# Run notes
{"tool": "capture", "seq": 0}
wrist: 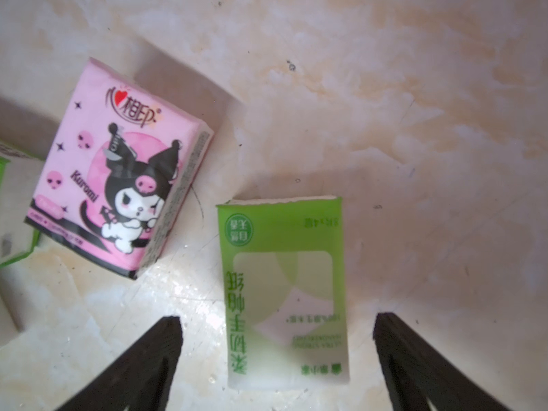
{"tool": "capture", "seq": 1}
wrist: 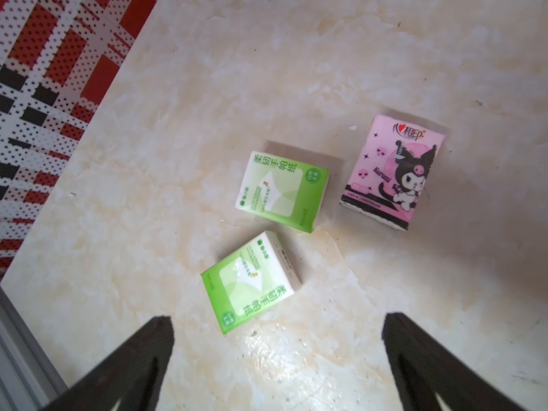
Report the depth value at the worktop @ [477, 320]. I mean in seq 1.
16.8 cm

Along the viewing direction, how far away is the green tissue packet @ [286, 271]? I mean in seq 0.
9.0 cm

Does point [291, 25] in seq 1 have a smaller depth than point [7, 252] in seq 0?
nope

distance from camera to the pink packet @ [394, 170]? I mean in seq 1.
17.3 cm

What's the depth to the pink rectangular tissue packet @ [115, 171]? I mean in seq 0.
9.3 cm

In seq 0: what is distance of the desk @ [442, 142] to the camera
11.0 cm

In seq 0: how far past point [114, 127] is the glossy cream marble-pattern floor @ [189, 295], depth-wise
3.3 cm

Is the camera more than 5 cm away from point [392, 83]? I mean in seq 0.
yep

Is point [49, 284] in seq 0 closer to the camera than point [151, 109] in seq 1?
yep

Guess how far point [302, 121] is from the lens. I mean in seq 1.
23.1 cm

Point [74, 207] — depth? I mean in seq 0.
9.6 cm

